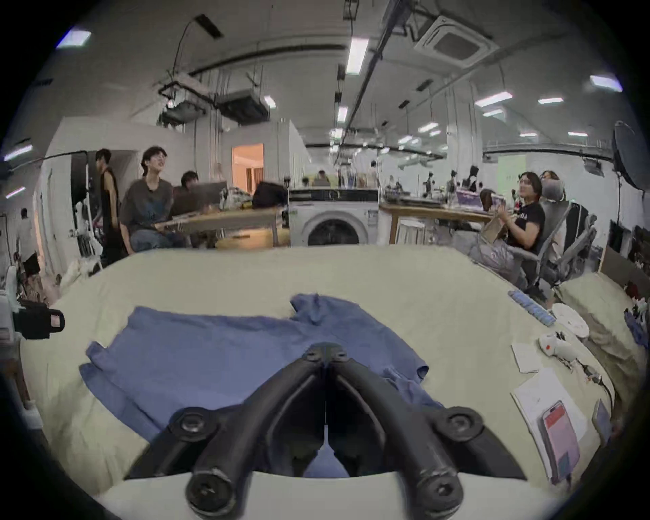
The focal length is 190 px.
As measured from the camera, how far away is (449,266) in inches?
27.08

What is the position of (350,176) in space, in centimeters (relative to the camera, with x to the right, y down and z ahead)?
(17.2, -56.2, 121.0)

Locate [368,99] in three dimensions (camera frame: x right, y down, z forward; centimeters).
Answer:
(183.7, -682.8, 617.3)

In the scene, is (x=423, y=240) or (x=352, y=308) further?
(x=423, y=240)

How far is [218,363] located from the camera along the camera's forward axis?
26.6 centimetres

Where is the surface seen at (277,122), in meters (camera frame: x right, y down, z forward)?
(-1.479, -4.296, 4.895)

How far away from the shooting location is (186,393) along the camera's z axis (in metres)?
0.197

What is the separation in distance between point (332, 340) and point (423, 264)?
0.559 meters

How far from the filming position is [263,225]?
3.858 feet

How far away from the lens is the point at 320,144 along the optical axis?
7.053 metres

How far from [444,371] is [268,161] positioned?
20.771ft

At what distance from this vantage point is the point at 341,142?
7050 mm

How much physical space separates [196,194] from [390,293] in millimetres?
1332

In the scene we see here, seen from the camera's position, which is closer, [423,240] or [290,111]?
[423,240]

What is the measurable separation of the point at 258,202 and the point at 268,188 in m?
0.103

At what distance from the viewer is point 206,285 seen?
0.542m

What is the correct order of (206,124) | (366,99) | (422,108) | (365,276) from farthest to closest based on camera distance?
(366,99) > (422,108) > (206,124) > (365,276)

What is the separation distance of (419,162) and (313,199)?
7543 millimetres

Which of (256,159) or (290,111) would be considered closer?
(256,159)

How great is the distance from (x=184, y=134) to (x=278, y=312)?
262.24 inches

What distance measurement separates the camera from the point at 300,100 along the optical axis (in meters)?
6.049

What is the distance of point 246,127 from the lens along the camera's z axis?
15.866 feet

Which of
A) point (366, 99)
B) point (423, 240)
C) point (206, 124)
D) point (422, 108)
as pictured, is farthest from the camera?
point (366, 99)
